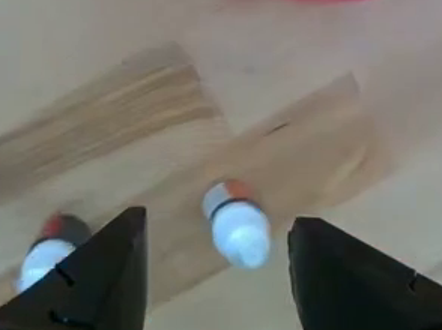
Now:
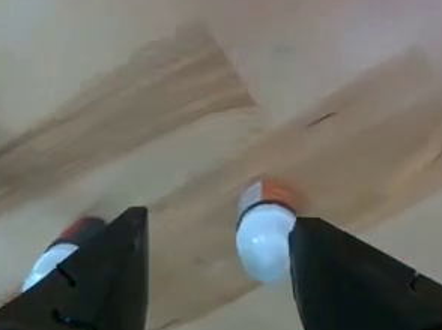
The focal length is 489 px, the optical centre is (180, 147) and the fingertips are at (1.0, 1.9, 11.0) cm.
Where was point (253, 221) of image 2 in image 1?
[226, 217]
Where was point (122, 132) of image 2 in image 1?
[98, 137]
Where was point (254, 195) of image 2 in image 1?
[221, 194]
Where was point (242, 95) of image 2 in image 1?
[206, 108]
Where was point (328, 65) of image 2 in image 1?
[281, 85]
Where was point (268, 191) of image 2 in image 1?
[232, 190]
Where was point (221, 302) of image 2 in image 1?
[182, 289]
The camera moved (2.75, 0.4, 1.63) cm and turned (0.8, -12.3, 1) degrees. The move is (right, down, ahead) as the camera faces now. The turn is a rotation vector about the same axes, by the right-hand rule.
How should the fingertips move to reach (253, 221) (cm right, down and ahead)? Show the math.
Match in image 1: (226, 217)
Lens distortion: small
Corrected for the turn = (226, 217) rotated by (-0.8, 12.3, -1) degrees = (337, 226)
Shift in x = 337 - 253 = 84 px
Pixels from centre = 337 - 180 = 157 px
Depth = (focal length * move right - pixels from centre * move ahead) / shift = (489 * 2.75 - 157 * 1.63) / 84 = (1344.75 - 255.91) / 84 = 1088.84 / 84 = 13.0 cm
Right of the camera = (x - centre x) * depth / focal length = (253 - 180) * 13.0 / 489 = 1.9 cm
Down from the camera = (y - centre y) * depth / focal length = (221 - 147) * 13.0 / 489 = 2.0 cm
From the fingertips = (right, down, depth) - fingertips = (1.9, 2.0, 13.0) - (1.0, 1.9, 11.0) = (0.9, 0.1, 2.0) cm
Between the fingers? no
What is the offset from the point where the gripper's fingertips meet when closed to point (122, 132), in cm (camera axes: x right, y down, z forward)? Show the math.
Match in image 1: (98, 137)
Lens distortion: small
Corrected for the turn = (98, 137) rotated by (-0.8, 12.3, -1) degrees = (204, 144)
Shift in x = 204 - 122 = 82 px
Pixels from centre = 204 - 180 = 24 px
Depth = (focal length * move right - pixels from centre * move ahead) / shift = (489 * 2.75 - 24 * 1.63) / 82 = (1344.75 - 39.12) / 82 = 1305.63 / 82 = 15.9 cm
Right of the camera = (x - centre x) * depth / focal length = (122 - 180) * 15.9 / 489 = -1.9 cm
Down from the camera = (y - centre y) * depth / focal length = (132 - 147) * 15.9 / 489 = -0.5 cm
From the fingertips = (right, down, depth) - fingertips = (-1.9, -0.5, 15.9) - (1.0, 1.9, 11.0) = (-2.9, -2.4, 4.9) cm
Between the fingers? no
